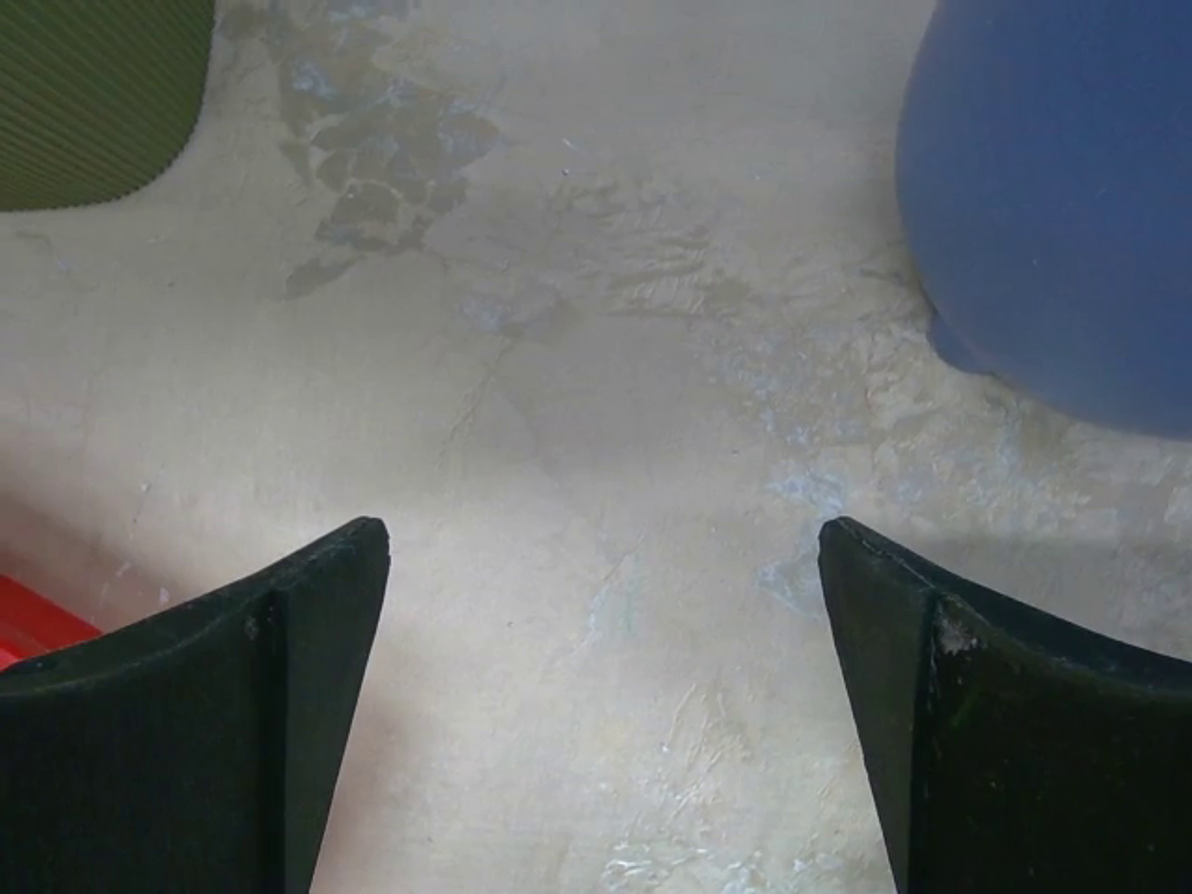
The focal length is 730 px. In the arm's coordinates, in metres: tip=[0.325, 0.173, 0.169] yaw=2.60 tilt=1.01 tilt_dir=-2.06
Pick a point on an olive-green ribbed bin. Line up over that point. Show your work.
Olive-green ribbed bin: pixel (101, 75)
Where the gripper would land: (637, 536)
Offset right in the picture ≈ -0.199 m
Offset up in the picture ≈ 0.173 m
Picture right, in the arm's axes = (cos(yaw), sin(yaw)) = (cos(2.60), sin(2.60)) = (-0.857, 0.516)
Picture up, in the arm's axes = (-sin(yaw), cos(yaw)) = (-0.516, -0.857)
Move = offset right × picture right + offset up × picture up = -0.199 × (-0.857, 0.516) + 0.173 × (-0.516, -0.857) = (0.081, -0.251) m
Target = tip + move = (0.325, 0.173) + (0.081, -0.251) = (0.406, -0.078) m
Distance to move = √(0.081² + (-0.251)²) = 0.264 m
Lined up to begin with (within 0.02 m)? 0.264 ≥ 0.02, so no
